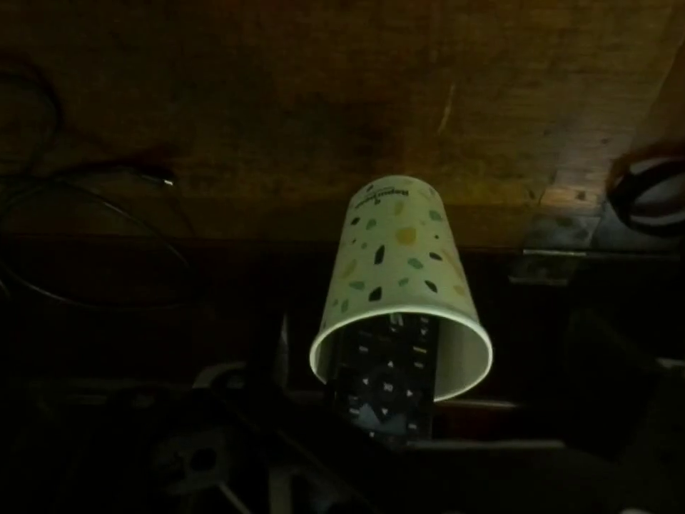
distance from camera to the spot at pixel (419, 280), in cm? 24.0 centimetres
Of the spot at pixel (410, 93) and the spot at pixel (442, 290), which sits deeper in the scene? The spot at pixel (410, 93)
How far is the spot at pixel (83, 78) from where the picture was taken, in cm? 28.3 centimetres
